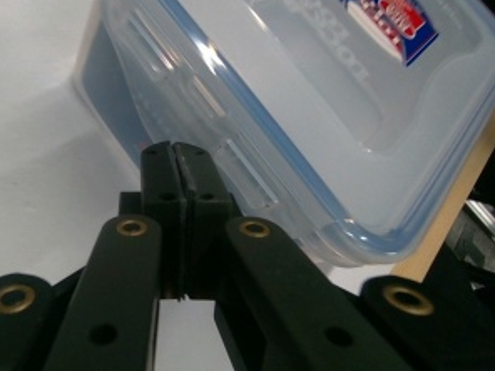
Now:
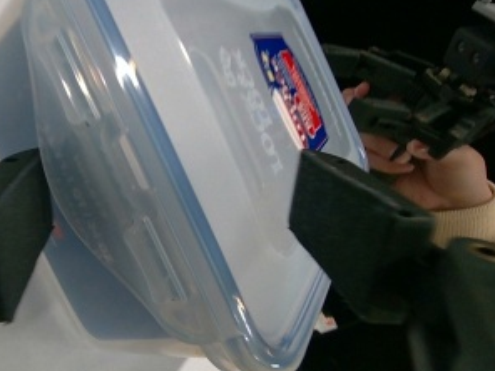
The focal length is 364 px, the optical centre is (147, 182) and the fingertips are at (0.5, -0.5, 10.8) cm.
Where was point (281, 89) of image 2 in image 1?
out of view
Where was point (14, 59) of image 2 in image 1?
[105, 50]
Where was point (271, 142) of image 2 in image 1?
[351, 53]
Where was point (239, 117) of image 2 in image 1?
[309, 37]
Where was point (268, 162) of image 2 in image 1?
[349, 72]
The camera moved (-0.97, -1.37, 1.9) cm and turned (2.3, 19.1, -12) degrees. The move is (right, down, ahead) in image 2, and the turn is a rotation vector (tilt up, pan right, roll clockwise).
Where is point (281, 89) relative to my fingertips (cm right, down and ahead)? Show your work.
Same point in image 1: out of view, so can't triangulate
Depth by eye ≈ 13.6 cm
Right of the camera = (x - centre x) · depth / focal length = (281 - 147) · 13.6 / 364 = 5.0 cm
Down from the camera = (y - centre y) · depth / focal length = (89 - 182) · 13.6 / 364 = -3.5 cm
Offset = (right, down, depth) - fingertips = (5.0, -3.5, 13.6) - (0.5, -0.5, 10.8) = (4.5, -3.0, 2.8) cm
Between the fingers? no
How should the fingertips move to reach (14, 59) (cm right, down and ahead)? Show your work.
Same point in image 1: (105, 50)
Lens distortion: small
Corrected for the turn = (105, 50) rotated by (-2.3, -19.1, 12) degrees = (5, 36)
Shift in y = 36 - 59 = -23 px
Pixels from centre = 36 - 182 = -146 px
Depth = (focal length · move down - pixels from centre · move ahead) / shift = (364 · (-1.37) - (-146) · 1.9) / (-23) = (-498.68 - (-277.4)) / (-23) = -221.28 / (-23) = 9.6 cm
Right of the camera = (x - centre x) · depth / focal length = (14 - 147) · 9.6 / 364 = -3.5 cm
Down from the camera = (y - centre y) · depth / focal length = (59 - 182) · 9.6 / 364 = -3.2 cm
Offset = (right, down, depth) - fingertips = (-3.5, -3.2, 9.6) - (0.5, -0.5, 10.8) = (-4.0, -2.7, -1.2) cm
Between the fingers? no
